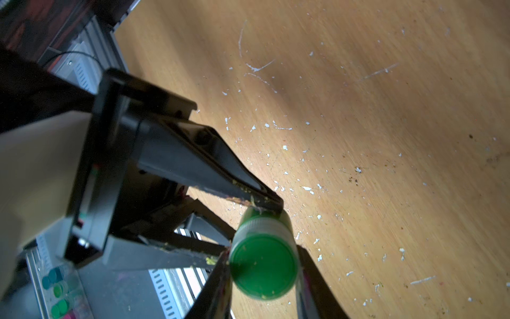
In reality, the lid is 3 cm wide.
